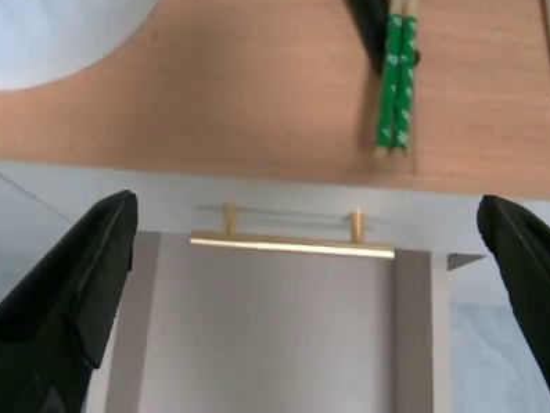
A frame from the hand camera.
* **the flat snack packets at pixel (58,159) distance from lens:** no flat snack packets in view
* **the chopsticks at pixel (398,67) camera distance:** 21.7 cm
